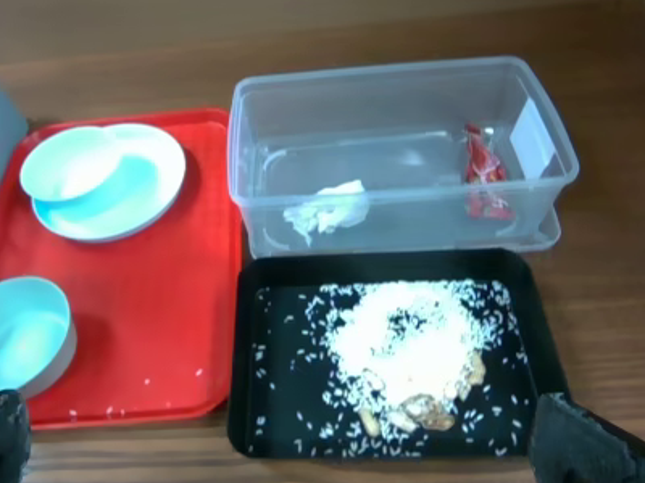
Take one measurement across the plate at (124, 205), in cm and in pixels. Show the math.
Actual size ≈ 17.0 cm
Opposite edges: (67, 238), (169, 137)
Size in pixels = sqrt((169 - 67)^2 + (238 - 137)^2) = 144 px
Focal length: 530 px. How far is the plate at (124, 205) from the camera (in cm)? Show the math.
Depth = focal length * actual size / size in pixels = 530 * 17.0 / 144 = 62.6 cm
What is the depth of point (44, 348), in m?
0.503
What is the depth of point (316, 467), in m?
0.421
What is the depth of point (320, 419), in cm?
44.3
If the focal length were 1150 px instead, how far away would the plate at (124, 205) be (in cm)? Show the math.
Depth = focal length * actual size / size in pixels = 1150 * 17.0 / 144 = 135.8 cm
